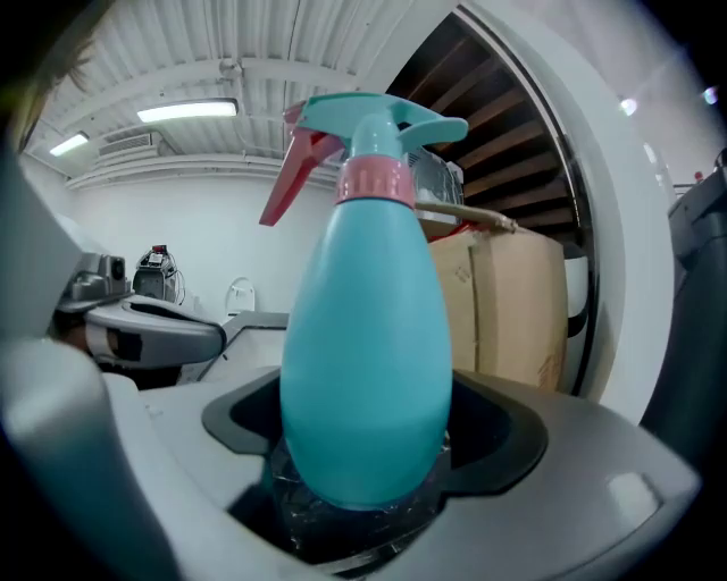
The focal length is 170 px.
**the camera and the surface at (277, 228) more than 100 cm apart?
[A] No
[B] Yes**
B

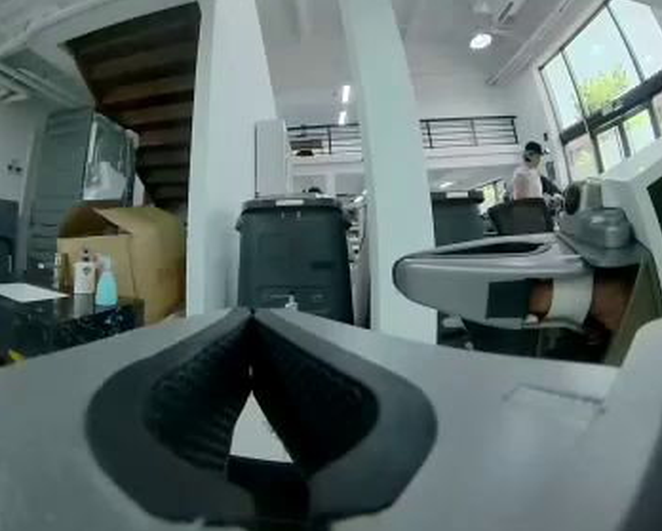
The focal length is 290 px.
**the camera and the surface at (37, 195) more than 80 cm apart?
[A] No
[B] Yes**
B

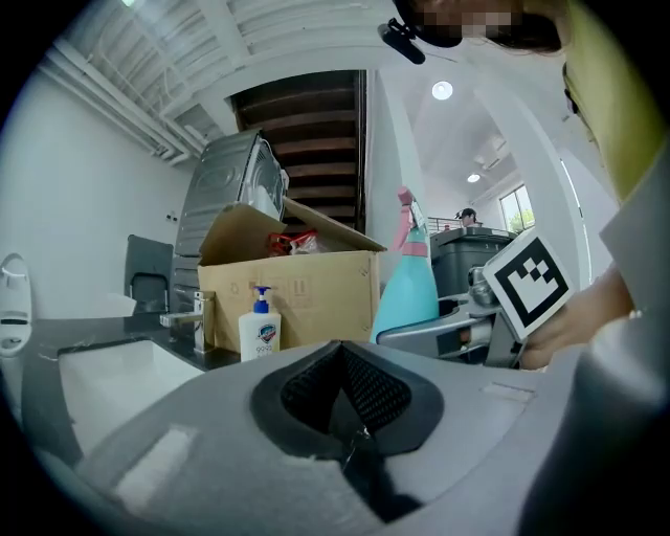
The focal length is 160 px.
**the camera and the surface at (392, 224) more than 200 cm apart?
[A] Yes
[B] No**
B

